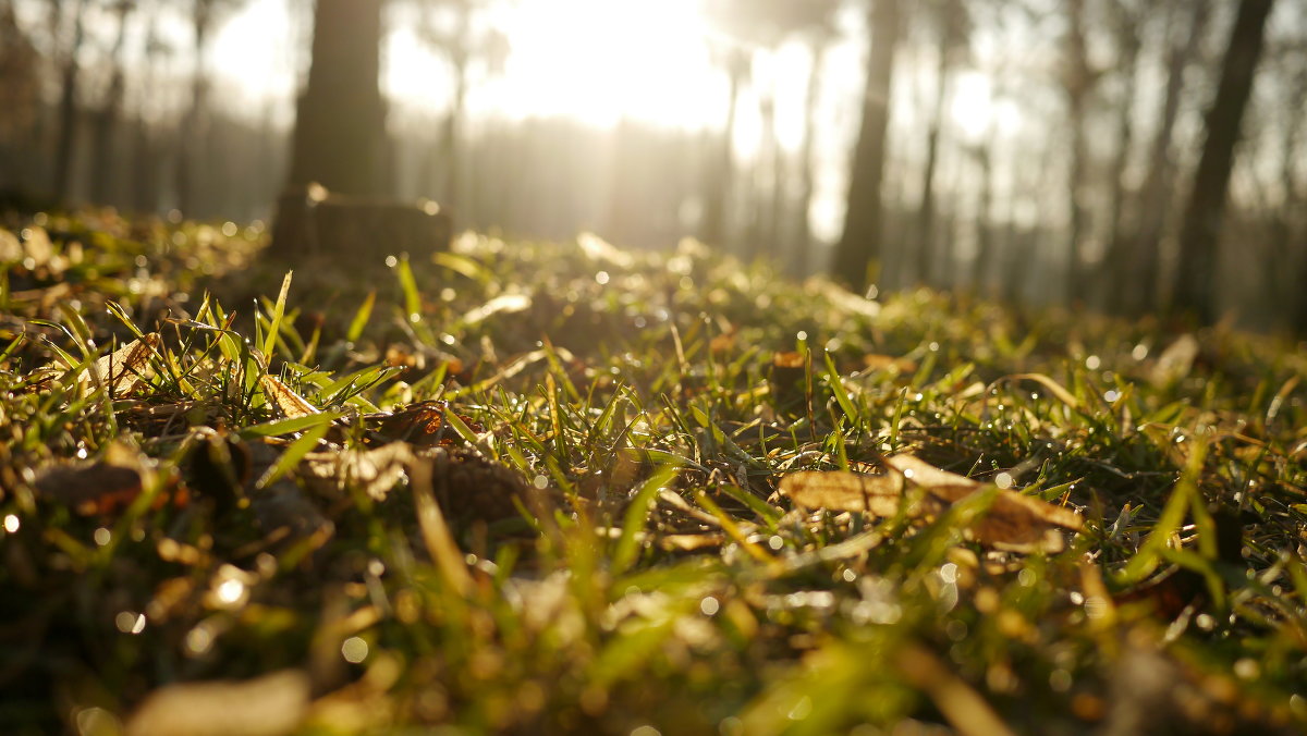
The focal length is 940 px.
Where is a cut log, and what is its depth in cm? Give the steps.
Pixel: (357, 225)
Endpoints: (276, 222), (452, 229)
Size in the image = sqrt((452 - 276)^2 + (229 - 222)^2) = 176 px
Physical size: about 41.1 cm
Depth = focal length * physical size / size in the image = 940 * 41.1 / 176 = 219.5 cm
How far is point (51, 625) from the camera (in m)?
0.760
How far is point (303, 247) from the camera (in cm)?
216.2
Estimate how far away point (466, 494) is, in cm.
94.3
